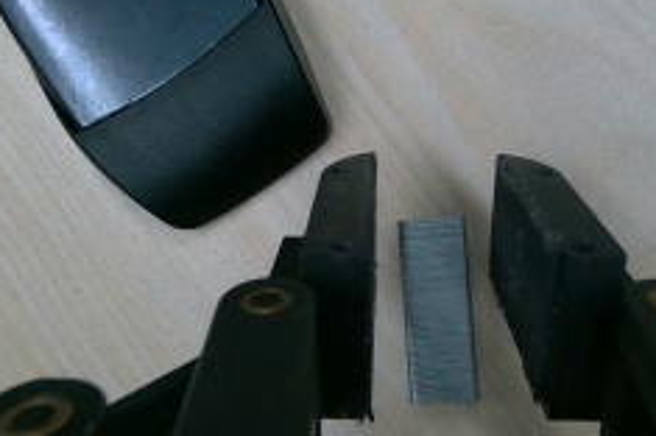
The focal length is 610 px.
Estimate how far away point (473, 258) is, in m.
0.121
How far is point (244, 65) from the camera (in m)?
0.114
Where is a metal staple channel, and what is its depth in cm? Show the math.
Location: (439, 339)
Opposite edges: (432, 219), (445, 400)
Apparent size = √((445 − 432)² + (400 − 219)²) = 181 px
Real size ≈ 3.3 cm
Distance = focal length × real size ÷ apparent size = 610 × 3.3 ÷ 181 = 11.1 cm
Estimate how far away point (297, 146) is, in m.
0.121
